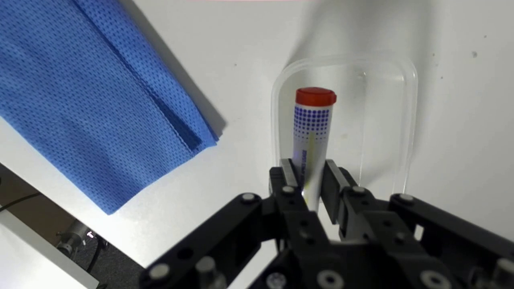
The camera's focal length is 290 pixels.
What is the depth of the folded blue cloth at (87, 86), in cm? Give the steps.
Actual span ≈ 13.0 cm
Edge pixels: (21, 135), (149, 42)
Span in the image = √((149 − 21)² + (135 − 42)²) = 158 px
Depth = focal length × actual span ÷ span in the image = 290 × 13.0 ÷ 158 = 23.9 cm
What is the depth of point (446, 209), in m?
0.34
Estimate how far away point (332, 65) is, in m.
0.26
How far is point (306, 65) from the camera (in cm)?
25.7
